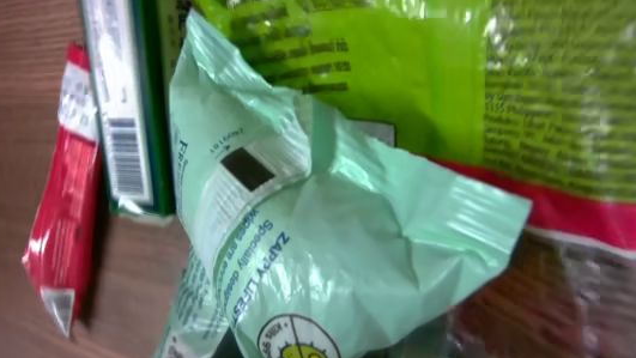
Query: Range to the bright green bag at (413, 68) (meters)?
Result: Approximately 0.082 m.
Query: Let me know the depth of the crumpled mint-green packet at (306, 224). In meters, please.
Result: Approximately 0.066 m.
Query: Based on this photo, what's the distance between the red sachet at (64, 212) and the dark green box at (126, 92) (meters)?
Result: Approximately 0.089 m.
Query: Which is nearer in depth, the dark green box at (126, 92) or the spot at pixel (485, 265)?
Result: The spot at pixel (485, 265).
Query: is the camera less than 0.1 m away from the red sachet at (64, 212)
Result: No.
